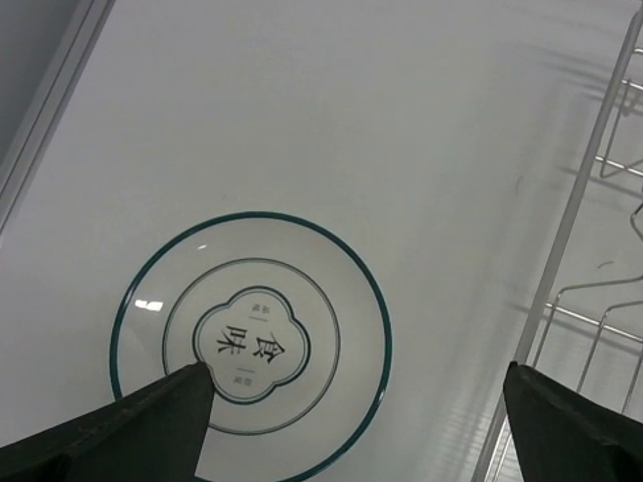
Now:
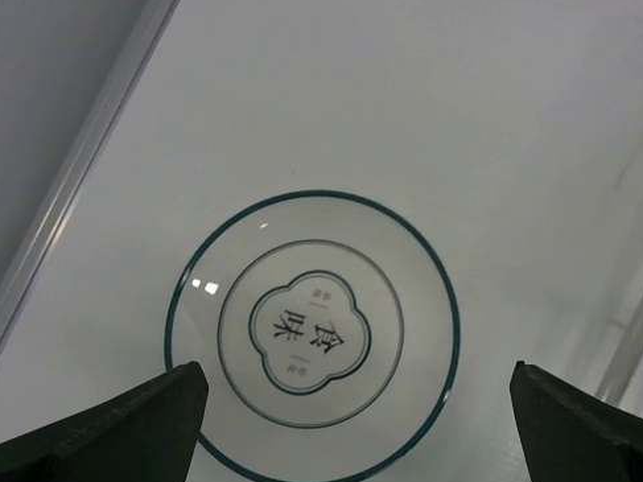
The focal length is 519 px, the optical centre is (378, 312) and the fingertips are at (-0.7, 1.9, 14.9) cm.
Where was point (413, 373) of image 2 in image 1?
[351, 375]
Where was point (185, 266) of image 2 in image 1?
[126, 289]
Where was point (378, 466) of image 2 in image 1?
[322, 464]
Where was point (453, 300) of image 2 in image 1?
[383, 305]
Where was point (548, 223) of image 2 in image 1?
[457, 226]
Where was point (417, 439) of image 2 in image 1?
[357, 436]
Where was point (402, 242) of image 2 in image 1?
[332, 255]
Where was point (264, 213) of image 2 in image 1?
[201, 235]
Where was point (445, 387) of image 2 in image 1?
[380, 387]
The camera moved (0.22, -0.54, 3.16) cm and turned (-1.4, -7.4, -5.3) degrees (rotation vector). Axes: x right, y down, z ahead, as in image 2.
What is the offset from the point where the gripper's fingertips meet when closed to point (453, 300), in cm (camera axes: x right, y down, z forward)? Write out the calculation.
Same point in image 1: (383, 305)
Lens distortion: small
Without the rotation = (383, 305) rotated by (1.4, 7.4, 5.3) degrees = (452, 296)
Parallax in y = 296 − 300 = -4 px, too small to triangulate
Depth by eye ≈ 30.9 cm
Right of the camera = (x − centre x) × depth / focal length = (453 − 378) × 30.9 / 519 = 4.5 cm
Down from the camera = (y − centre y) × depth / focal length = (300 − 312) × 30.9 / 519 = -0.7 cm
Offset = (right, down, depth) − fingertips = (4.5, -0.7, 30.9) − (-0.7, 1.9, 14.9) = (5.2, -2.6, 16.0) cm
Would the fingertips close on that exact spot? no
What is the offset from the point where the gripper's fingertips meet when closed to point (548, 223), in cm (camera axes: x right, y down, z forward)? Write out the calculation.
Same point in image 1: (457, 226)
Lens distortion: small, but the parallax is too slight for a reliable depth
Depth by eye ≈ 32.5 cm
Right of the camera = (x − centre x) × depth / focal length = (548 − 378) × 32.5 / 519 = 10.6 cm
Down from the camera = (y − centre y) × depth / focal length = (223 − 312) × 32.5 / 519 = -5.6 cm
Offset = (right, down, depth) − fingertips = (10.6, -5.6, 32.5) − (-0.7, 1.9, 14.9) = (11.3, -7.5, 17.6) cm
Would the fingertips close on that exact spot? no
